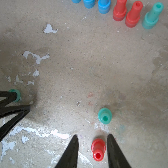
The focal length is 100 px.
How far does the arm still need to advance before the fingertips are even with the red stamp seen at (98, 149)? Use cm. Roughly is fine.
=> 3 cm
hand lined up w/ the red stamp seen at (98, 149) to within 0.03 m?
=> No
